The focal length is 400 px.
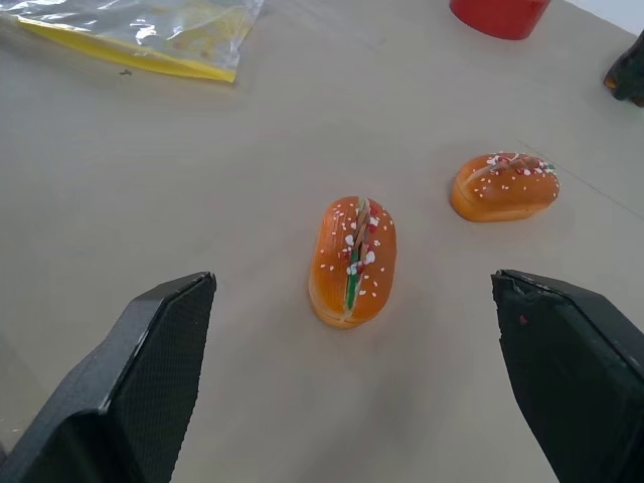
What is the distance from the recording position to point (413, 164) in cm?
30.0

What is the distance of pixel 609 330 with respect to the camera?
64 millimetres

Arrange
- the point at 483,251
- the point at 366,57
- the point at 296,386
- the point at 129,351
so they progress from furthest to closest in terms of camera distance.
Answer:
the point at 366,57
the point at 483,251
the point at 296,386
the point at 129,351

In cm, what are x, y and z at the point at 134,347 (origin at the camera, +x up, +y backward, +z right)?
(-1.7, -6.3, -2.9)

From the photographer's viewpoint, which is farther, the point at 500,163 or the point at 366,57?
the point at 366,57

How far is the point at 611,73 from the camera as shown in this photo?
43.8 cm

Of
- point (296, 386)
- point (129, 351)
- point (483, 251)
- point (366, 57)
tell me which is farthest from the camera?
point (366, 57)

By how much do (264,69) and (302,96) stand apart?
0.044 meters

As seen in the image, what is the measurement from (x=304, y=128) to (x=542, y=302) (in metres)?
0.250

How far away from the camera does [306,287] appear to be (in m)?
0.218

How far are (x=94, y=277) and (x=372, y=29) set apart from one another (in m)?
0.379

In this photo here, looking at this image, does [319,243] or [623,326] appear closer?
[623,326]

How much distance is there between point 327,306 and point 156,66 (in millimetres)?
240

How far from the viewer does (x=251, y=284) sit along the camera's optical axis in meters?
0.212

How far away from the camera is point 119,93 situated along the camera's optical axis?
28.2 cm

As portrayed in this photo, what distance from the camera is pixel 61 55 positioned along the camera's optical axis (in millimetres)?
293

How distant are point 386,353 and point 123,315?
0.504ft

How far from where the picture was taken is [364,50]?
1.287 ft

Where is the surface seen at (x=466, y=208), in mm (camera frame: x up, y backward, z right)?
(22, -269, 102)

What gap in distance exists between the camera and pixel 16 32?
29.8 centimetres

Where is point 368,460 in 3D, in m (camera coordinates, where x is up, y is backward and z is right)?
(-0.091, -0.163, 0.022)

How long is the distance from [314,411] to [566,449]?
0.398 ft
